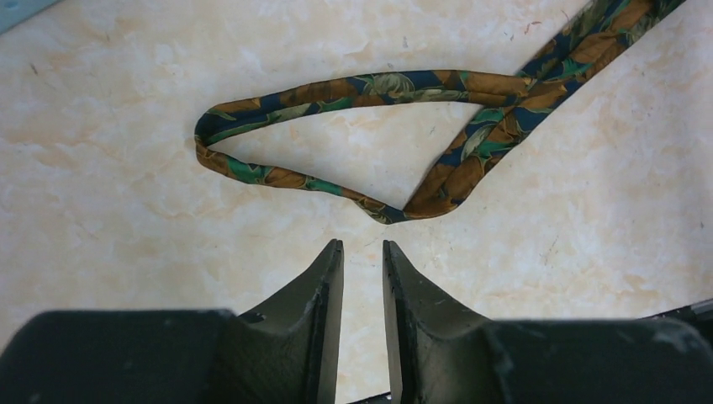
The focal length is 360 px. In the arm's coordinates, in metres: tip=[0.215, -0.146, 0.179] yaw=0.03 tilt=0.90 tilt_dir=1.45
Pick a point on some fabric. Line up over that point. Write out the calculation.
Fabric: pixel (520, 97)
Where the gripper would land: (324, 227)
Offset right in the image: about 0.180 m
Offset up in the image: about 0.122 m
Image right, in the arm's axes = (cos(yaw), sin(yaw)) = (cos(0.03), sin(0.03)) = (1.000, 0.030)
Image up, in the arm's axes = (-sin(yaw), cos(yaw)) = (-0.030, 1.000)
Move = offset right * image right + offset up * image up = 0.180 * (1.000, 0.030) + 0.122 * (-0.030, 1.000) = (0.176, 0.127) m
Target = tip + move = (0.215, -0.146) + (0.176, 0.127) = (0.391, -0.019) m
Distance to move = sqrt(0.176^2 + 0.127^2) = 0.217 m
Lined up before moving (within 0.02 m)? 0.217 >= 0.02, so no
